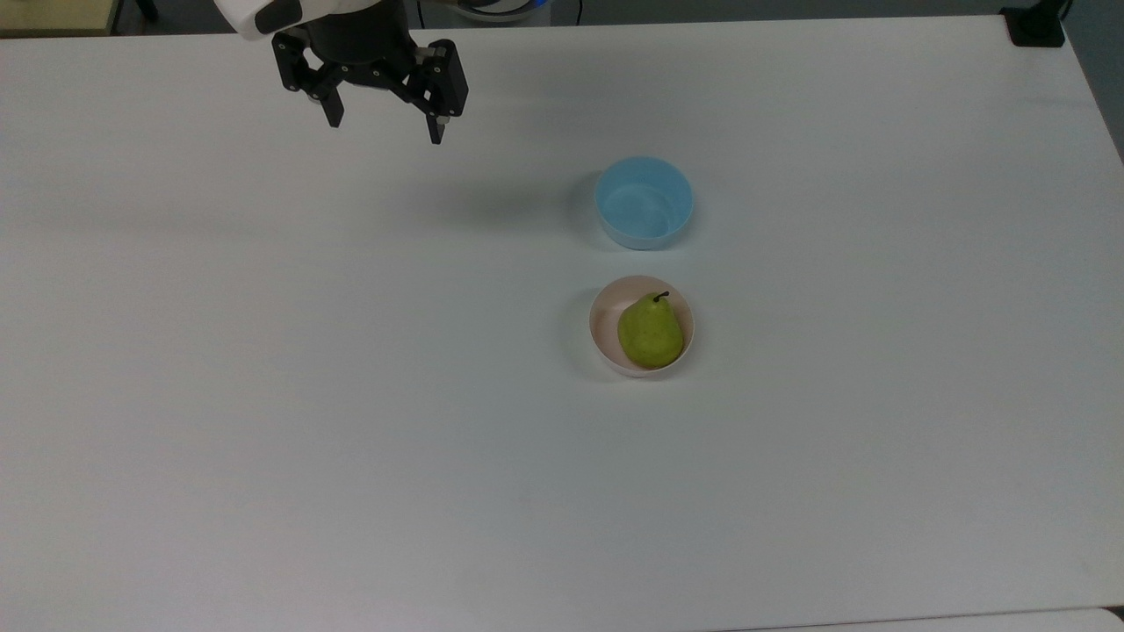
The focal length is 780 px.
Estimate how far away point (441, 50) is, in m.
0.61
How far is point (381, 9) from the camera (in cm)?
55.4
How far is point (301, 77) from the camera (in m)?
0.66
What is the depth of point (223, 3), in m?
0.50
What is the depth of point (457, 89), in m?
0.65
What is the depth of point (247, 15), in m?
0.50
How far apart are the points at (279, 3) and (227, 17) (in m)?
0.04
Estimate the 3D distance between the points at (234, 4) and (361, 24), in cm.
8.6
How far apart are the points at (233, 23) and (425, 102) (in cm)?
17.2
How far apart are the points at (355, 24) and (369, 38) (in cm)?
1.7
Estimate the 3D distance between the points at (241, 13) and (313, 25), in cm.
6.4
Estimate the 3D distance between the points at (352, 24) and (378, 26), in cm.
2.0
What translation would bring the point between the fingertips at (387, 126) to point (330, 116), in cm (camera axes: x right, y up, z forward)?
-4.7, 0.6, -1.5
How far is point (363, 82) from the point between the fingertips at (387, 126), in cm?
6.8
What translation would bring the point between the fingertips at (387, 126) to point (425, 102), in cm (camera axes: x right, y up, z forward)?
4.4, 0.6, -5.9
